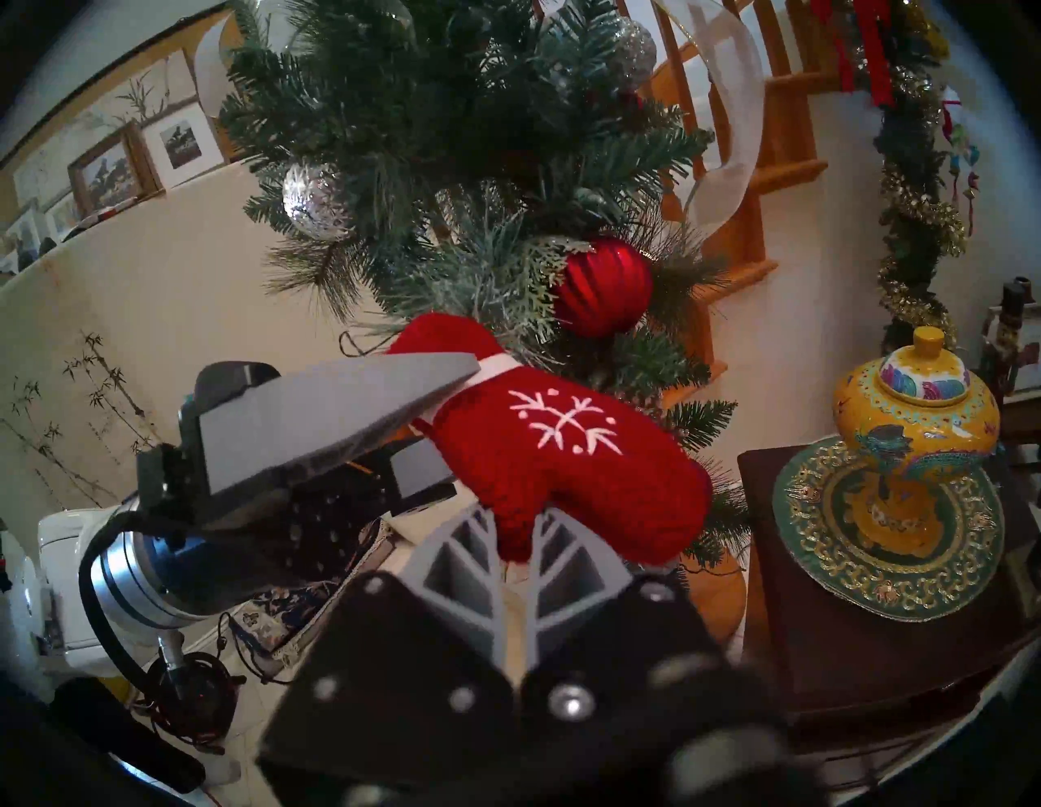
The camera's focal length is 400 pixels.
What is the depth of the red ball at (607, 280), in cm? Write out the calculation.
Actual size: about 7.2 cm
Edge pixels: (586, 337), (623, 241)
Size in pixels = sqrt((623 - 586)^2 + (337 - 241)^2) = 103 px
Depth = focal length * actual size / size in pixels = 400 * 7.2 / 103 = 28.0 cm
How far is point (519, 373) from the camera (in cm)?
12.5
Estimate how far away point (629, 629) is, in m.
0.062
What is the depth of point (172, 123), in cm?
112.2
